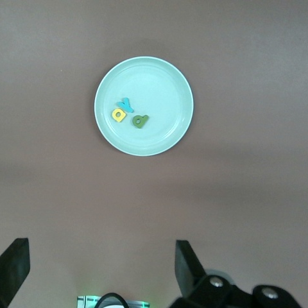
distance left right from fingers to the green plate at pixel (167, 87)?
[A] right 11 centimeters
[B] left 11 centimeters
Answer: A
Teleop check — nudging the hand 80 centimeters forward, would it still be short of the green plate at pixel (167, 87)?
[A] No
[B] Yes
Answer: A
